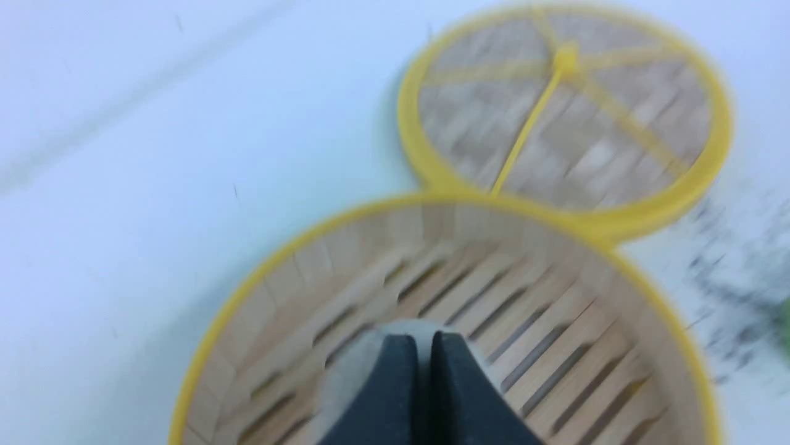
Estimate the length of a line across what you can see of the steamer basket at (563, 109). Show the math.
True size ≈ 20.5 cm
Edges: (412, 66), (725, 157)
Size in the image = √((725 - 412)² + (157 - 66)²) = 326 px
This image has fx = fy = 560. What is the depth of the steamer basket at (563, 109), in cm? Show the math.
Depth = focal length × true size / size in the image = 560 × 20.5 / 326 = 35.2 cm
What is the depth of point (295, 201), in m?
0.366
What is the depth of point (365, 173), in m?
0.373
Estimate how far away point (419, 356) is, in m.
0.107
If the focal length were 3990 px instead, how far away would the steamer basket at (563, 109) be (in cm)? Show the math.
Depth = focal length × true size / size in the image = 3990 × 20.5 / 326 = 250.9 cm
